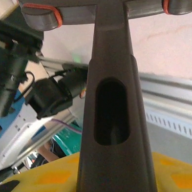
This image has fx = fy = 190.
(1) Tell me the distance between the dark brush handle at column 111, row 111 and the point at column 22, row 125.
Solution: around 44 centimeters
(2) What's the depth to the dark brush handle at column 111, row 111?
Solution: around 7 centimeters
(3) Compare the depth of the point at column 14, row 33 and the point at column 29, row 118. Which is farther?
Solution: the point at column 29, row 118
